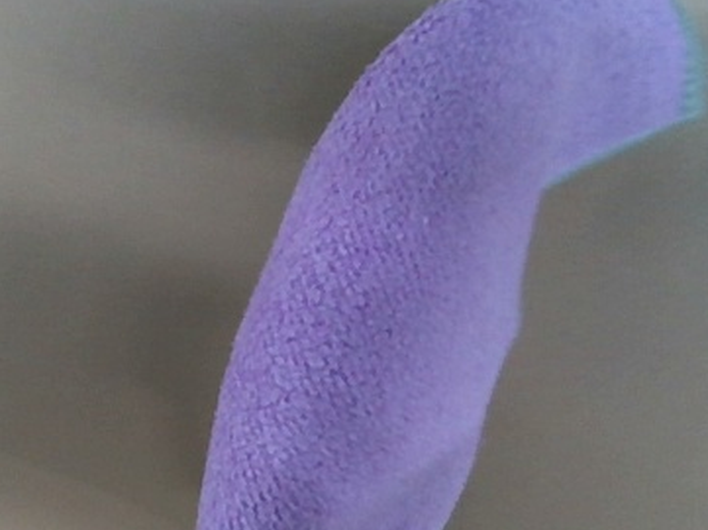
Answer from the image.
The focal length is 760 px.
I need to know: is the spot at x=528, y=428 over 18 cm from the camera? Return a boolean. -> true
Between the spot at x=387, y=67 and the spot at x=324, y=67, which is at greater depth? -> the spot at x=324, y=67
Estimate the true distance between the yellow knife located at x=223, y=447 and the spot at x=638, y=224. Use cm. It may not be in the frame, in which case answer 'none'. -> none
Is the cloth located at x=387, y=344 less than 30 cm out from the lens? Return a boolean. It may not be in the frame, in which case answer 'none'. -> true
